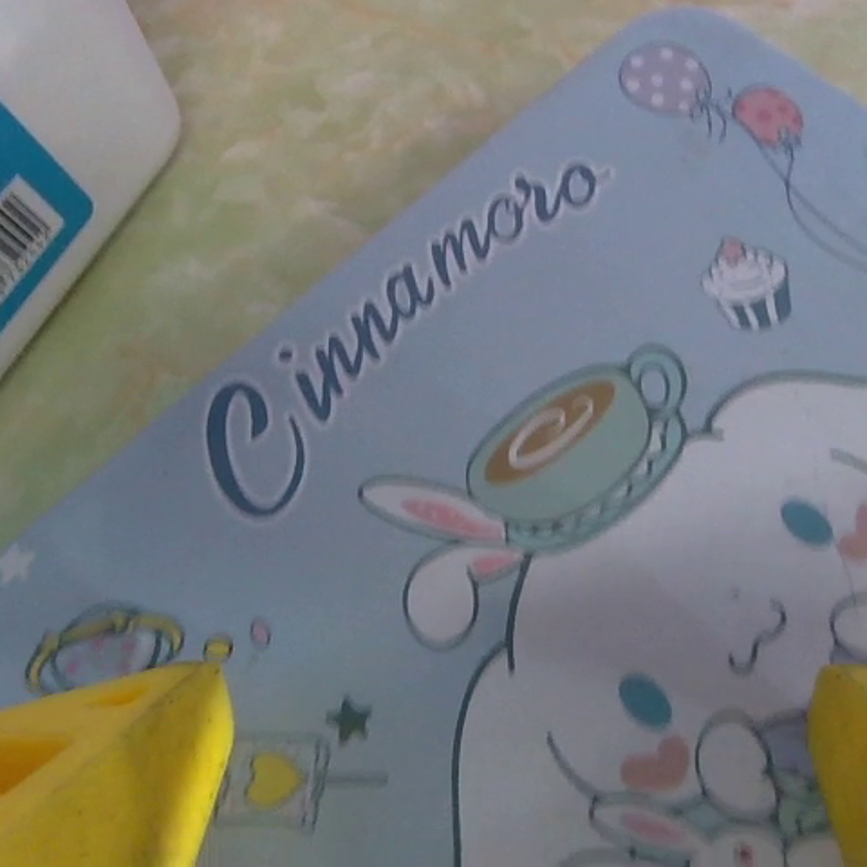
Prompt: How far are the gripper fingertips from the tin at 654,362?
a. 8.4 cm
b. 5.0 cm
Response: b

